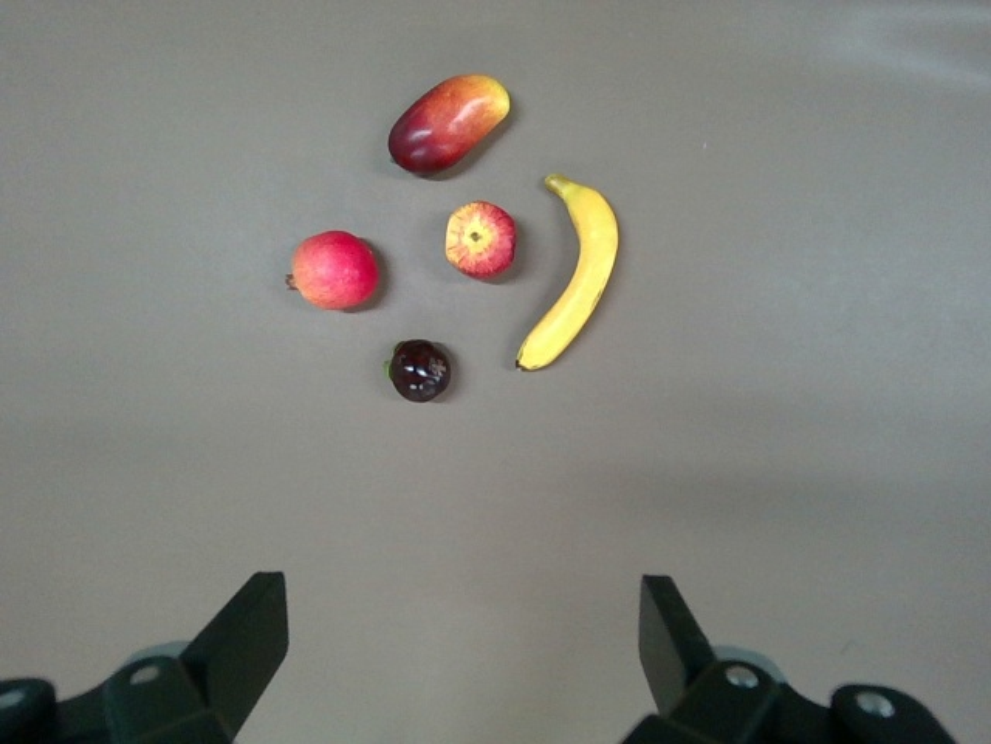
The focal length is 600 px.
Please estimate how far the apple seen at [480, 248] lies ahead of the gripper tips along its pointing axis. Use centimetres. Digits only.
39.0

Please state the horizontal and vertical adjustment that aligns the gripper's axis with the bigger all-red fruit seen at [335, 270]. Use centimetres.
left 14.2, up 12.7

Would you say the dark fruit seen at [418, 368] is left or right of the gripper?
left

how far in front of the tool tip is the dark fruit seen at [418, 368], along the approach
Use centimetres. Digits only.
40.9

